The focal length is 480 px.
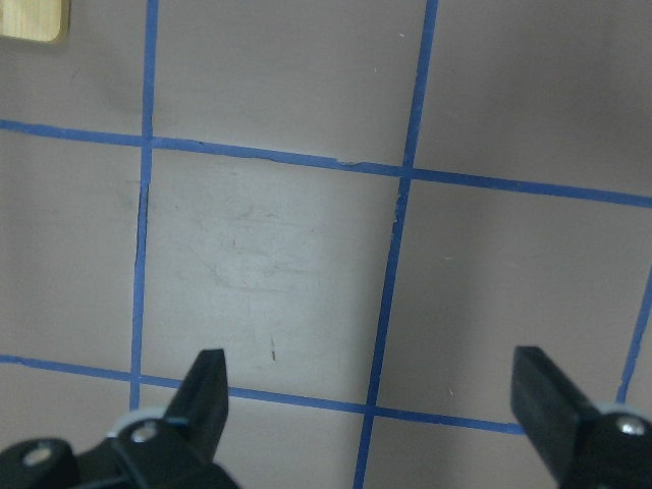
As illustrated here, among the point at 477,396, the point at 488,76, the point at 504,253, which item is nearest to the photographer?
the point at 488,76

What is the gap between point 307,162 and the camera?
0.43m

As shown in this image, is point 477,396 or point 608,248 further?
point 477,396

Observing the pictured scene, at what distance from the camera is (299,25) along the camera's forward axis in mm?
411

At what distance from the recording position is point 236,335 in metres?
0.47

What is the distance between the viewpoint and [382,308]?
17.94 inches

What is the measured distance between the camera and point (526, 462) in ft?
1.57

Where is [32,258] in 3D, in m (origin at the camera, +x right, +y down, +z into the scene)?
(-0.294, 0.015, 0.462)

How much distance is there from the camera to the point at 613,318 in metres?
0.45

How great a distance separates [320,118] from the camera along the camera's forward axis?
16.72 inches

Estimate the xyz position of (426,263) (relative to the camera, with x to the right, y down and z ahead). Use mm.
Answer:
(86, 19, 445)

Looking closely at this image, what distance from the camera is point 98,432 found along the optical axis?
1.626 ft

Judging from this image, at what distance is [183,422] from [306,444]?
16.25 inches

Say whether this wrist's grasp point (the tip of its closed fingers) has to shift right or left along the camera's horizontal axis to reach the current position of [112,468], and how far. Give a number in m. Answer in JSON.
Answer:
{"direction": "left", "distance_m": 0.054}

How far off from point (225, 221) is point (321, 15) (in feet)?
0.66

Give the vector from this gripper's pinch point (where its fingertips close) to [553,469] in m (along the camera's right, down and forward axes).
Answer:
(0.042, 0.016, -0.044)

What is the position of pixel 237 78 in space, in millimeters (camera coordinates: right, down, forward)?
(-85, -145, 421)

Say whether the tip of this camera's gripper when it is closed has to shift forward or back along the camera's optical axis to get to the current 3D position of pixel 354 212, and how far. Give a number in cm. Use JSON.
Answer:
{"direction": "forward", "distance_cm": 28.0}

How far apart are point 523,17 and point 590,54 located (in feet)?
0.21

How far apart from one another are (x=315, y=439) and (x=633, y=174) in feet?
1.28

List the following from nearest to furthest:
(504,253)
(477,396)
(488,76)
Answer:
(488,76), (504,253), (477,396)

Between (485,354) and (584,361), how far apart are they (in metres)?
0.09

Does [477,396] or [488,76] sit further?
[477,396]

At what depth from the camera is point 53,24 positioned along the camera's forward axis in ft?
1.35

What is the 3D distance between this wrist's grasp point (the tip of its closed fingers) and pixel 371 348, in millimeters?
313

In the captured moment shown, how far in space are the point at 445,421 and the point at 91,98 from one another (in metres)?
0.46

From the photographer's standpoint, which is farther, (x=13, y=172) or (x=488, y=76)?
(x=13, y=172)
